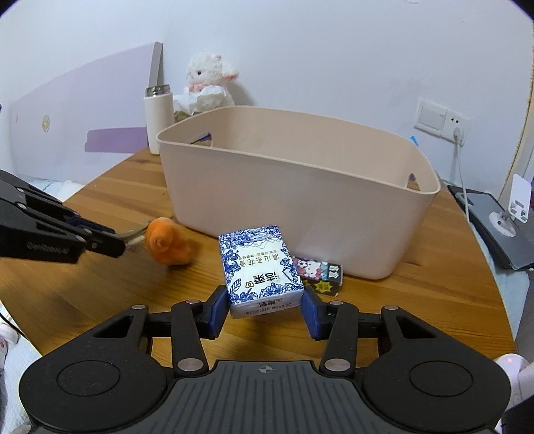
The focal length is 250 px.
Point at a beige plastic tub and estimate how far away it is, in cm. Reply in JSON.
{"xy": [329, 180], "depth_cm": 18.1}
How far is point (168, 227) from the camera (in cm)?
21.7
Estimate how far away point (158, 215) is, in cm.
32.4
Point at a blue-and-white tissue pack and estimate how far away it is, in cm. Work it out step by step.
Position in the image: (262, 279)
Edge pixels: (224, 276), (294, 265)
Apparent size = √((294 − 224)² + (276 − 265)²) = 71 px
Physical size ≈ 4.2 cm
Depth = focal length × physical size / apparent size = 250 × 4.2 / 71 = 14.8 cm
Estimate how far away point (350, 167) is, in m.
0.360
